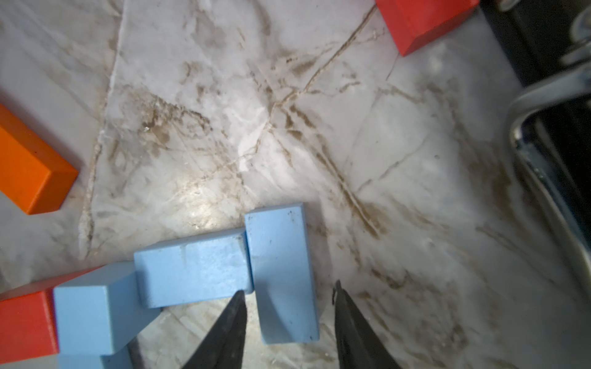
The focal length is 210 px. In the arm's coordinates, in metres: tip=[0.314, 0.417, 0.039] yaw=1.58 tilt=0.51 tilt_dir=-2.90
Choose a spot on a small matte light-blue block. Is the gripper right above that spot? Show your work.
Small matte light-blue block: pixel (278, 249)
Spot straight below the gripper: (293, 298)
Offset right in the image ≈ -0.007 m
Offset up in the image ≈ 0.022 m
Image right, in the arm's axes = (cos(yaw), sin(yaw)) = (cos(1.58), sin(1.58)) = (-0.009, 1.000)
Image up, in the arm's axes = (-sin(yaw), cos(yaw)) = (-1.000, -0.009)
Move = offset right × image right + offset up × image up = -0.007 × (-0.009, 1.000) + 0.022 × (-1.000, -0.009) = (-0.022, -0.007) m
New position = tip + move = (0.314, 0.417) + (-0.022, -0.007) = (0.292, 0.410) m
Length of the move = √((-0.022)² + (-0.007)²) = 0.023 m
Lined up (within 0.02 m)? 0.023 ≥ 0.02, so no
